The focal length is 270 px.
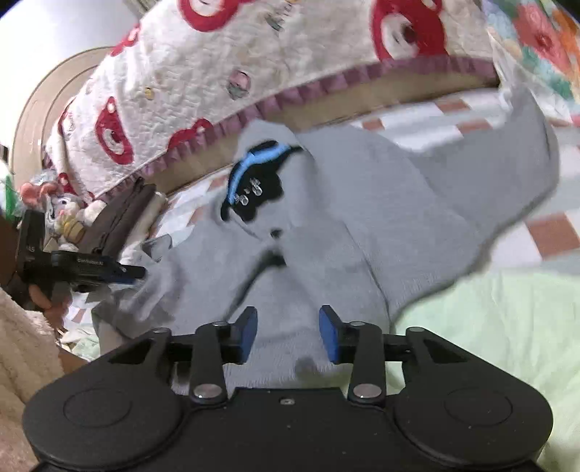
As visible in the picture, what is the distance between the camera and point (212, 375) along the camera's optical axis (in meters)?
0.062

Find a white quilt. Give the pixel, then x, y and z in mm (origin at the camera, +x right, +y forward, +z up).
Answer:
[253, 65], at (-80, 539, 451)

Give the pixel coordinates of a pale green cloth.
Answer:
(489, 326)

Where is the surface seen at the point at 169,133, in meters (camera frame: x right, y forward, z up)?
(-0.352, 0.701, 0.353)

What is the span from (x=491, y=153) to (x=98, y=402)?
1.371 feet

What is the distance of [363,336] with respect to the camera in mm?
86

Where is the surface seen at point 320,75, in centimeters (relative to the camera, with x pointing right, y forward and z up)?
(8.1, 53.6, 41.5)

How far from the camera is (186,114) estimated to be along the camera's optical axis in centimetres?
65.4

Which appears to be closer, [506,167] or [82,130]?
[506,167]

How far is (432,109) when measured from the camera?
409 mm

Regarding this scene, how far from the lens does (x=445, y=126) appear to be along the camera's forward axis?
1.156ft

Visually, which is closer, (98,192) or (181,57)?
(181,57)

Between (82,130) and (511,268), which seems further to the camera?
(82,130)

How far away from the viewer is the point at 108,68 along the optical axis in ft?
1.863

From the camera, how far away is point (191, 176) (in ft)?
2.642

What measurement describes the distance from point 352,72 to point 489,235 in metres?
0.517

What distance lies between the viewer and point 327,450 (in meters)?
0.039

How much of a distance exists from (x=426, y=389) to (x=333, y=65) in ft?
2.161

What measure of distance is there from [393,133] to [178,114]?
585 mm
